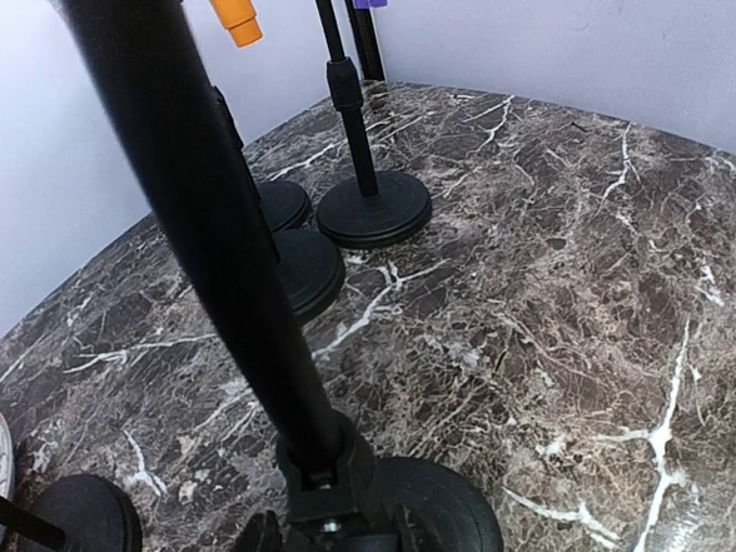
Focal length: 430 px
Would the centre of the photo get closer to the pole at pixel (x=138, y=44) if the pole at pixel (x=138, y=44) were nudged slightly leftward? no
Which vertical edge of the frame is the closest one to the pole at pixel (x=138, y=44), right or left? left
